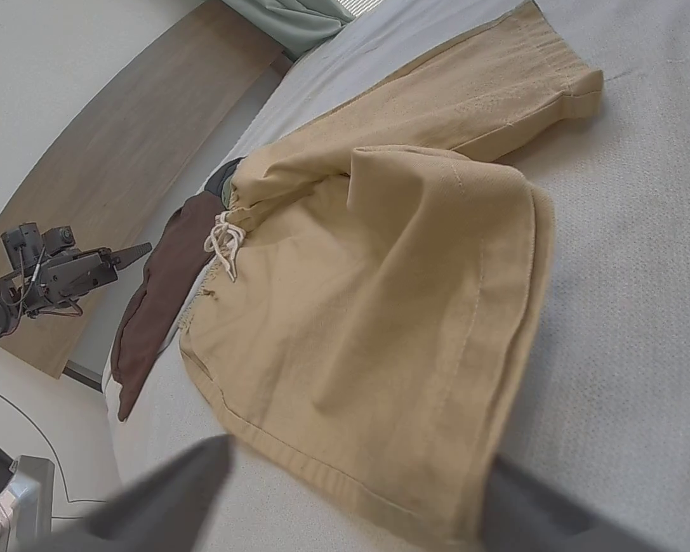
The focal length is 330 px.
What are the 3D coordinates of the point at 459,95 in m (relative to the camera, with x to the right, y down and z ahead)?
(0.088, -0.137, 0.225)

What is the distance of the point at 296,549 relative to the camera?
0.139 m

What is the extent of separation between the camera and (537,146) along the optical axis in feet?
0.549

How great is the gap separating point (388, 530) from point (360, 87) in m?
0.517

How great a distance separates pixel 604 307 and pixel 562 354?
0.025 metres

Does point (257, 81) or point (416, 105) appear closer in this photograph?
point (416, 105)

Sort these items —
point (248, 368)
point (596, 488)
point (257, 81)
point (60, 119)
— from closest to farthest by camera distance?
point (596, 488), point (248, 368), point (60, 119), point (257, 81)

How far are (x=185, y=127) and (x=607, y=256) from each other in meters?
1.206

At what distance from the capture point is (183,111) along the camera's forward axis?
0.993 meters

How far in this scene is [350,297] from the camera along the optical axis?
209 millimetres

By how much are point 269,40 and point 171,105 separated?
0.541m

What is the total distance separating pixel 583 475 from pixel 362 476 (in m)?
0.094

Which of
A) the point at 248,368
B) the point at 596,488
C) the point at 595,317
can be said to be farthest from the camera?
the point at 248,368

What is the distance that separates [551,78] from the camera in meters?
0.152

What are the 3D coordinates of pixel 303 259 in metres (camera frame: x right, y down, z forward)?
(-0.033, -0.014, 0.264)

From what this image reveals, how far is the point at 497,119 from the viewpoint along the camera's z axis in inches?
6.39

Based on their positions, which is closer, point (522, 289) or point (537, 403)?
point (522, 289)

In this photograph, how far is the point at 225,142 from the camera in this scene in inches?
42.76

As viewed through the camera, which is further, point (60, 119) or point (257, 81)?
point (257, 81)

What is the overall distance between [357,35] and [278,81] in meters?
0.585

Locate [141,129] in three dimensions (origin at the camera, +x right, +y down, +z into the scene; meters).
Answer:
(-0.661, -0.477, 0.903)

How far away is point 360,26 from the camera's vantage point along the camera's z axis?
0.841 meters

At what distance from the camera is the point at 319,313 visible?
0.217 m
